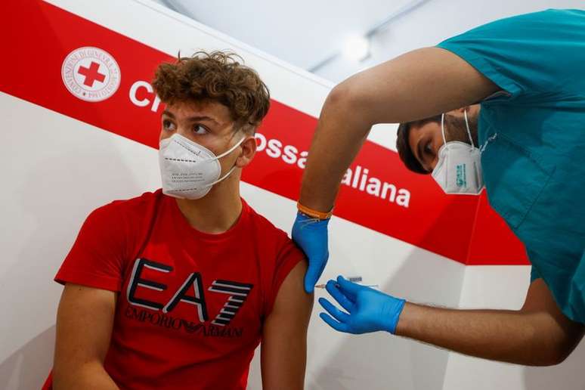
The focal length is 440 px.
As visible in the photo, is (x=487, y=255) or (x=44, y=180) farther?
(x=487, y=255)

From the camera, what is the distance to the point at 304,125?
171 centimetres

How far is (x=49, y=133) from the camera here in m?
1.35

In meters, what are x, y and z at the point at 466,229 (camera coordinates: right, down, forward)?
(0.80, 0.16, 2.01)

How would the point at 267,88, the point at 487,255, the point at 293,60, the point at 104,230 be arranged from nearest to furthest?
the point at 104,230 < the point at 267,88 < the point at 487,255 < the point at 293,60

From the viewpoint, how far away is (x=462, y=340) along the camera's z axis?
935 mm

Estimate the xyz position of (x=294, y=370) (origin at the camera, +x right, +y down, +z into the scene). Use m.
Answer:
(0.01, 0.47, 1.18)

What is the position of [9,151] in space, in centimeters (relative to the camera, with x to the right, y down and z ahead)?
(-84, -13, 130)

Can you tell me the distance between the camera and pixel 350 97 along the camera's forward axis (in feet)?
3.22

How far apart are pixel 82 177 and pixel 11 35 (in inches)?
18.4

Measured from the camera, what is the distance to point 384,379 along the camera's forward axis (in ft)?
5.82

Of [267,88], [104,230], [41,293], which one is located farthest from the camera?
[267,88]

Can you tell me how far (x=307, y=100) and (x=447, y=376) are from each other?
1315mm

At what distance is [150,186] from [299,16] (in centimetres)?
256

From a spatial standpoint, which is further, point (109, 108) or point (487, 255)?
point (487, 255)

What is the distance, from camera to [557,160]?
0.89 m

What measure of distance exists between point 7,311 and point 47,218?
0.29 metres

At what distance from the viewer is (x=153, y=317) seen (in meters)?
1.10

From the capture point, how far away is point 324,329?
5.52 feet

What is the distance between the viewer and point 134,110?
4.75 ft

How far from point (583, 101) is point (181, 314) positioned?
3.35 ft

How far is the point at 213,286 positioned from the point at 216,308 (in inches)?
2.3

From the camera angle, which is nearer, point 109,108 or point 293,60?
point 109,108
